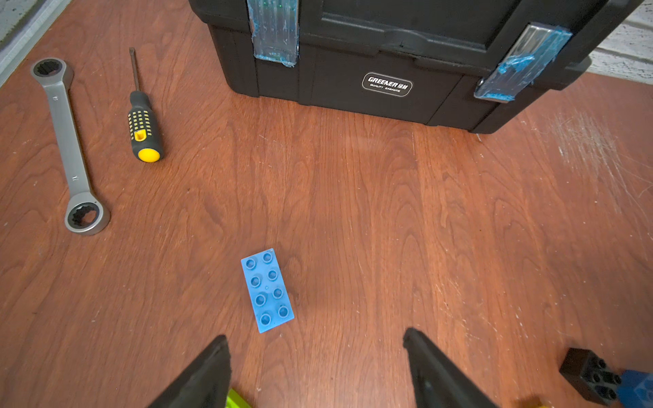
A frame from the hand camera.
Moving the toolbox located at (389, 70) horizontally to reach the long blue brick located at (267, 290): right or left?
Options: left | right
left
Should the long blue brick located at (267, 290) go down or up in the frame in order to reach the toolbox located at (389, 70)?
Options: down | up
up
After the gripper moves 40 centimeters in its pointing direction, are the fingertips beyond the point level with the toolbox located at (389, 70)?
Options: Yes | No
Yes
